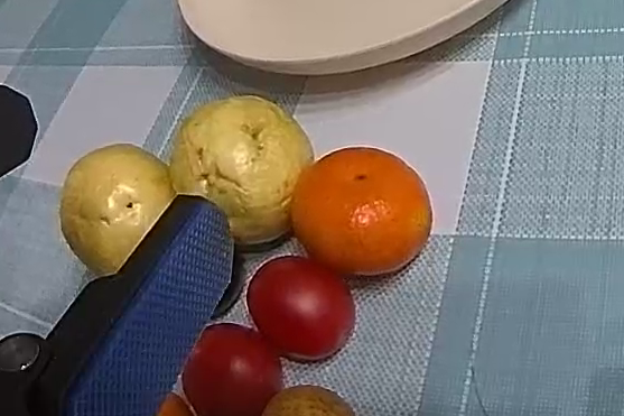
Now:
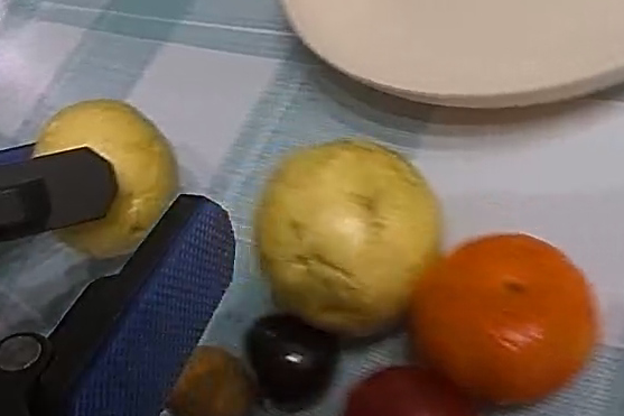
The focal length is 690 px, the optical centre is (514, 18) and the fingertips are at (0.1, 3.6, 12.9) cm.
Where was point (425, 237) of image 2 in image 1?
[297, 160]
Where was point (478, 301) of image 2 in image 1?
[336, 191]
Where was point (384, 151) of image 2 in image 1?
[265, 101]
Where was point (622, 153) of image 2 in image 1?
[449, 97]
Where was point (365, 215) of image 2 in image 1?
[251, 141]
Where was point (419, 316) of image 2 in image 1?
[295, 214]
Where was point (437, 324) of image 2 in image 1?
[307, 214]
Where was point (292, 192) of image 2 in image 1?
[196, 129]
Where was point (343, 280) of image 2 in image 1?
[235, 189]
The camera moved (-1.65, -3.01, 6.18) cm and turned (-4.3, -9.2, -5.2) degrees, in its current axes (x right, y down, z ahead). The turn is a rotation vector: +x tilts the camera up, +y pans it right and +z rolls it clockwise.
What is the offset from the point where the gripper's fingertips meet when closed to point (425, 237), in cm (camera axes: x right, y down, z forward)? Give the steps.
In image 1: (297, 160)
Lens distortion: large, but it mostly cancels out here
Without the rotation = (297, 160) rotated by (4.3, 9.2, 5.2) degrees = (407, 88)
Disparity in y = 88 - 237 = -149 px
Pixels from centre = 88 - 18 = 70 px
Depth = (focal length × move down - pixels from centre × move ahead) / disparity = (690 × (-3.01) - 70 × 6.18) / (-149) = (-2076.9 - 432.6) / (-149) = -2509.5 / (-149) = 16.8 cm
Right of the camera ≈ -2.3 cm
Down from the camera ≈ 5.6 cm
Offset = (right, down, depth) - fingertips = (-2.3, 5.6, 16.8) - (0.1, 3.6, 12.9) = (-2.4, 2.0, 3.9) cm
Would closing now pinch that exact spot? no
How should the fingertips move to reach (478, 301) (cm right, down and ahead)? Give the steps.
In image 1: (336, 191)
Lens distortion: large, but it mostly cancels out here
Without the rotation = (336, 191) rotated by (4.3, 9.2, 5.2) degrees = (440, 122)
Disparity in y = 122 - 301 = -179 px
Pixels from centre = 122 - 18 = 104 px
Depth = (focal length × move down - pixels from centre × move ahead) / disparity = (690 × (-3.01) - 104 × 6.18) / (-179) = (-2076.9 - 642.72) / (-179) = -2719.62 / (-179) = 15.2 cm
Right of the camera ≈ -0.8 cm
Down from the camera ≈ 6.6 cm
Offset = (right, down, depth) - fingertips = (-0.8, 6.6, 15.2) - (0.1, 3.6, 12.9) = (-0.9, 3.0, 2.3) cm
Would closing now pinch that exact spot? no
